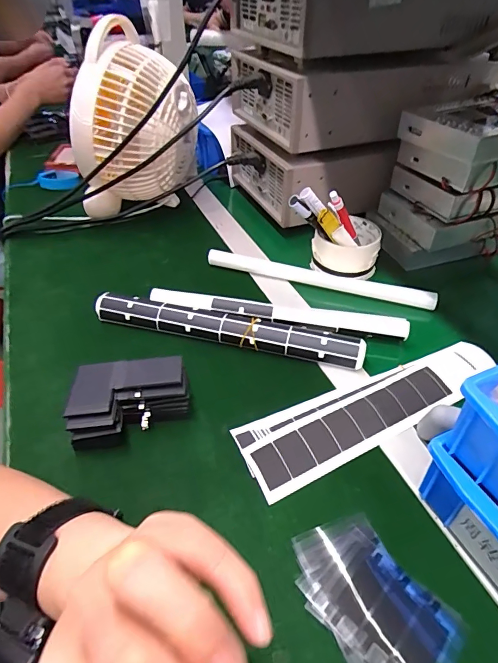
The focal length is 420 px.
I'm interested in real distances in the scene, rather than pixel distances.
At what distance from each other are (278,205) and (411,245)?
8.13 inches

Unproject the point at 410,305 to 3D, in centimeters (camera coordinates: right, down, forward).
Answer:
(20.0, -3.2, 51.7)

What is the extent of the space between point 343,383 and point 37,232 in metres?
0.51

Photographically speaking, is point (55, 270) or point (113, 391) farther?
point (55, 270)

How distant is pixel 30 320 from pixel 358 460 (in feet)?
1.28

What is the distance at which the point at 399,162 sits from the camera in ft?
1.91

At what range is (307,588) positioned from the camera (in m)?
0.28

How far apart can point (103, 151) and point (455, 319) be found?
55.9 cm

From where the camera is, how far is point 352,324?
46.3 cm

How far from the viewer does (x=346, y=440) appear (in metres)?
0.36

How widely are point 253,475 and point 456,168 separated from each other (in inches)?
16.70

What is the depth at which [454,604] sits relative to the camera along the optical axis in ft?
0.91

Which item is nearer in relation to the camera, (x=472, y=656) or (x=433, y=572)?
(x=472, y=656)

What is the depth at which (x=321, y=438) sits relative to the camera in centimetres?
36.1

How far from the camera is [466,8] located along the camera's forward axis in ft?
1.68

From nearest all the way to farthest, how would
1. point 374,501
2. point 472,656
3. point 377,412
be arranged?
point 472,656
point 374,501
point 377,412

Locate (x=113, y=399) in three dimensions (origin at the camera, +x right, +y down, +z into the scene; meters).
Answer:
(-0.115, 0.057, 0.353)

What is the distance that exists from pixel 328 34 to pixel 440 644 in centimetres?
58.8

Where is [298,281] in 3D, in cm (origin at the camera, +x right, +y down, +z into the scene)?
(6.5, -6.6, 55.3)

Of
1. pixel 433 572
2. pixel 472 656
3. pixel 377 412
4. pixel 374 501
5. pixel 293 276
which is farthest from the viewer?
pixel 293 276

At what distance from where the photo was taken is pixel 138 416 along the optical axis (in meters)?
0.37

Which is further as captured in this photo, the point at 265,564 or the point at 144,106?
the point at 144,106

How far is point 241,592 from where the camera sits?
14.4 centimetres
